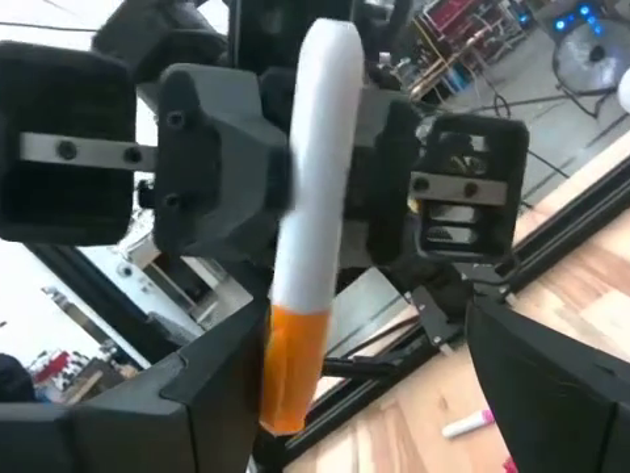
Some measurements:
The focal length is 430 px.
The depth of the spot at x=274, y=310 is 3.6 inches.
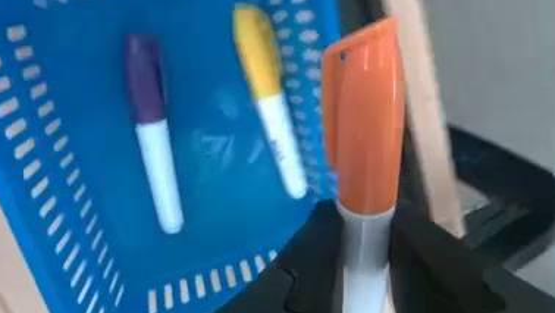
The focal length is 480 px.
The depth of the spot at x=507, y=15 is 44.2 inches.
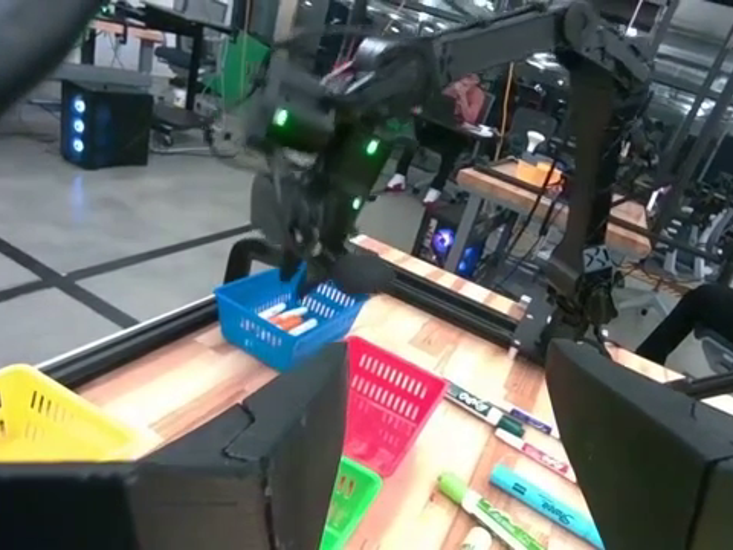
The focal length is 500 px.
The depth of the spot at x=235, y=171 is 158.4 inches.
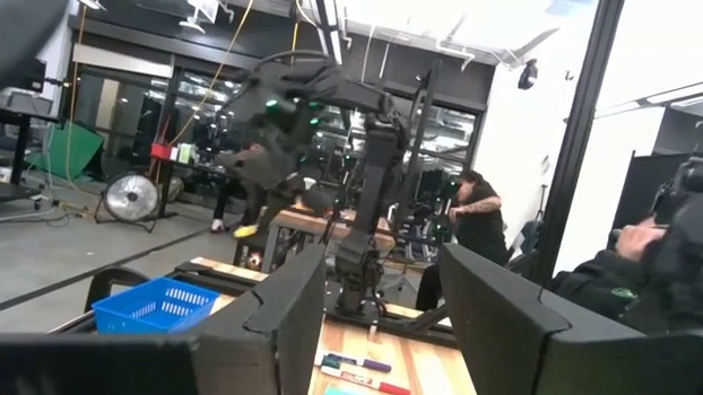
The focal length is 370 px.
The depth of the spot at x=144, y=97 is 180.7 inches.
